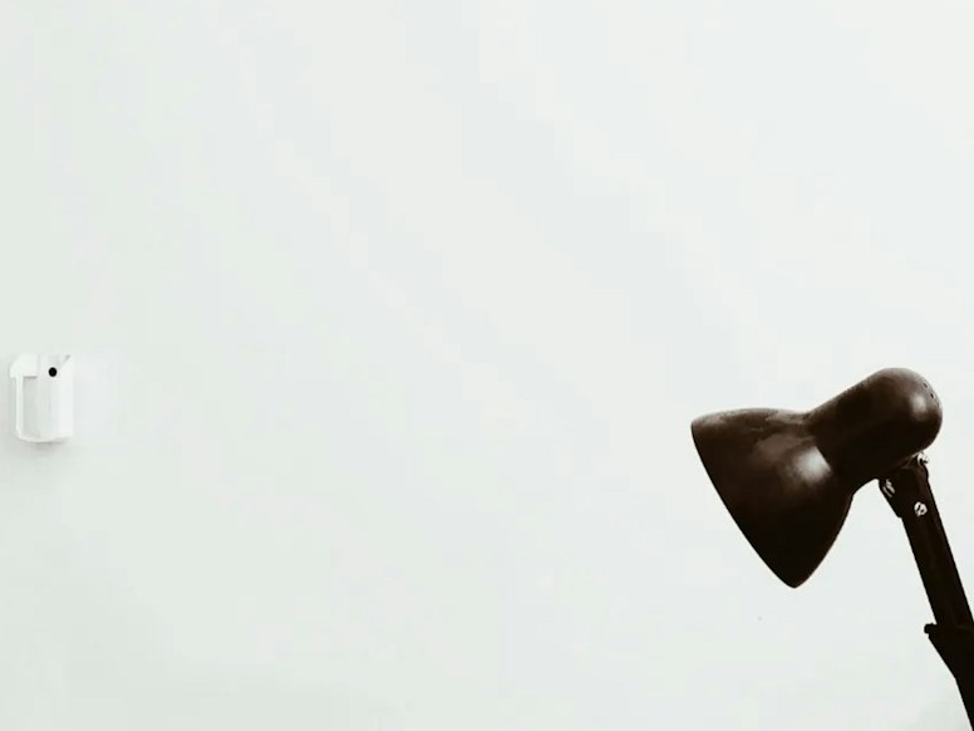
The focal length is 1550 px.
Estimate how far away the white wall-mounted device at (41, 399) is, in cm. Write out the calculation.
Edges: (41, 354), (41, 445)
Physical size ≈ 7.8 cm
Size in the image = 445 - 354 = 91 px
Depth = focal length * physical size / size in the image = 1550 * 7.8 / 91 = 132.9 cm
